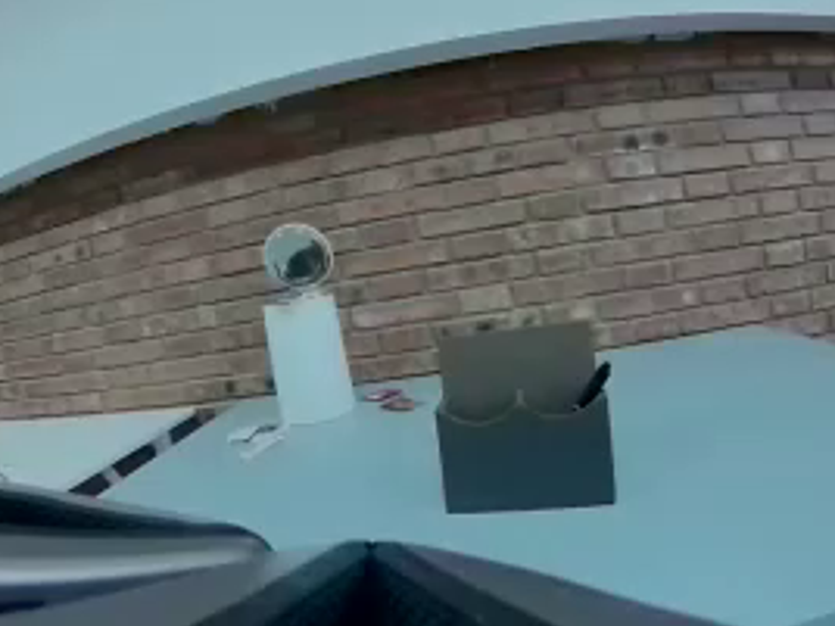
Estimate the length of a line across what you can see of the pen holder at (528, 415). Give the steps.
Actual size ~ 15.2 cm
Edges: (436, 422), (608, 412)
Size in the image = sqrt((608 - 436)**2 + (422 - 412)**2) = 172 px
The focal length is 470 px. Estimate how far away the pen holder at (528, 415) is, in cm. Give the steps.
Distance from the camera = focal length * actual size / size in the image = 470 * 15.2 / 172 = 41.5 cm
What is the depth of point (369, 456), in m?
0.60
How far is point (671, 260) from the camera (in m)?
0.88
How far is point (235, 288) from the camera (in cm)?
103.6
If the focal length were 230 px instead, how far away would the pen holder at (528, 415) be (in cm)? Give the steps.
Distance from the camera = focal length * actual size / size in the image = 230 * 15.2 / 172 = 20.3 cm
